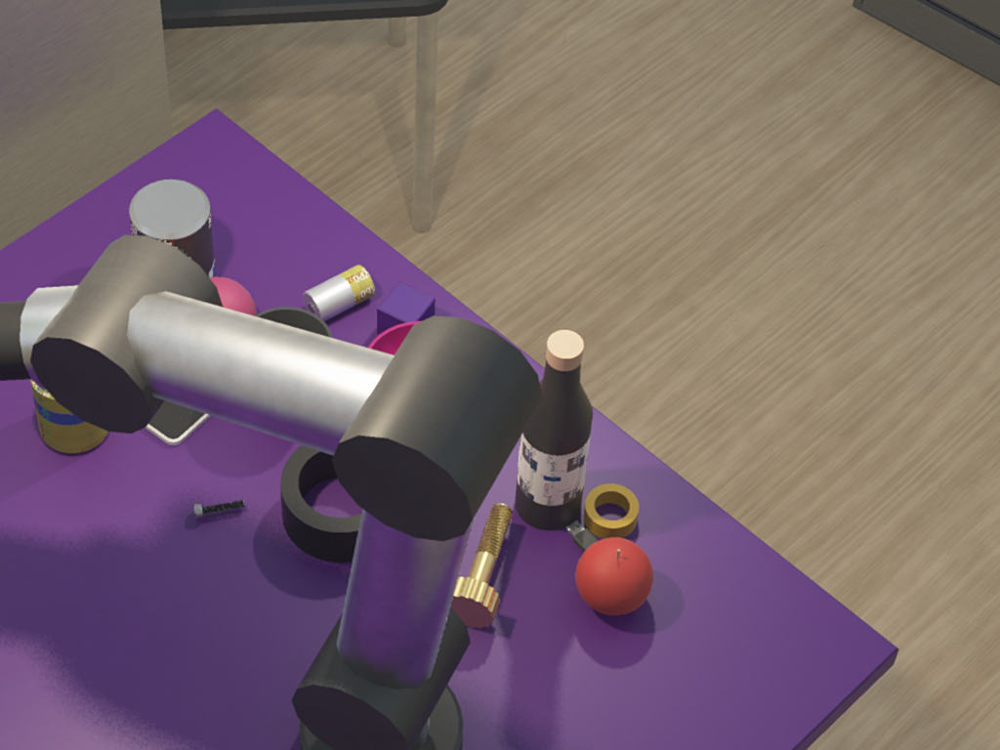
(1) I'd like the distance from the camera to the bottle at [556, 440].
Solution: About 1.99 m
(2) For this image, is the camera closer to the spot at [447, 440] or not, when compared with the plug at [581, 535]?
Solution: Yes
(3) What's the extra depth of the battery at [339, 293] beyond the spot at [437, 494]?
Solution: About 0.68 m
